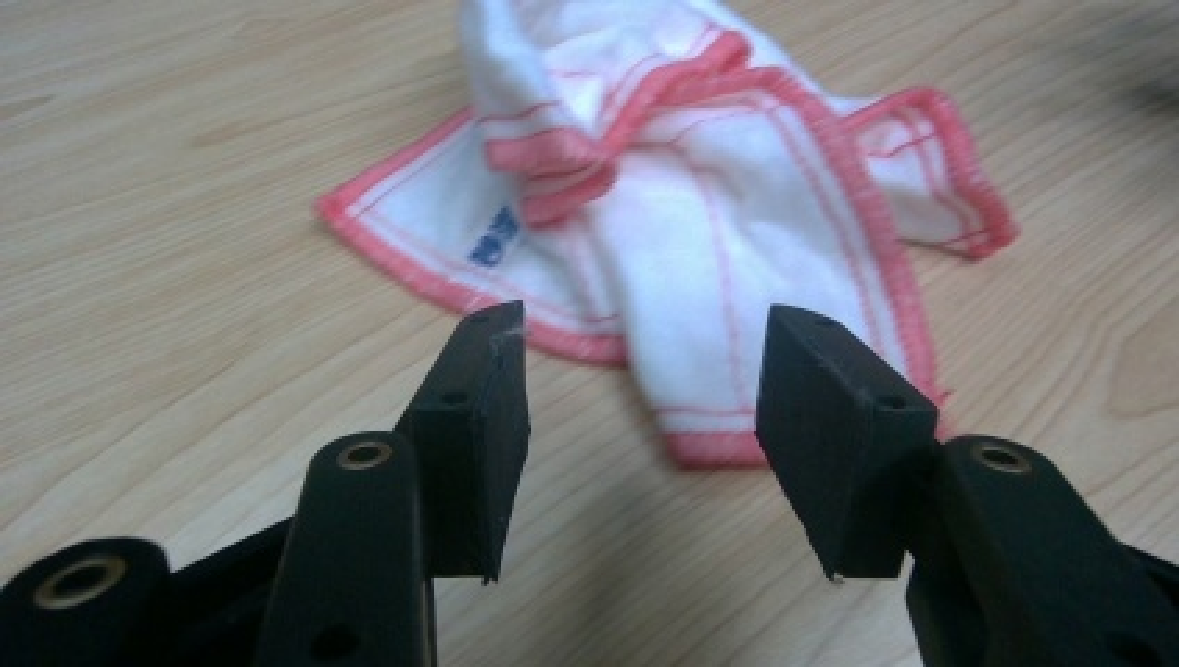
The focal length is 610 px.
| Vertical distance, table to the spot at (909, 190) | 1.8 centimetres |
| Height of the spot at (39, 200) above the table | 0.0 centimetres |
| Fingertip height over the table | 3.2 centimetres |
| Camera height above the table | 13.1 centimetres |
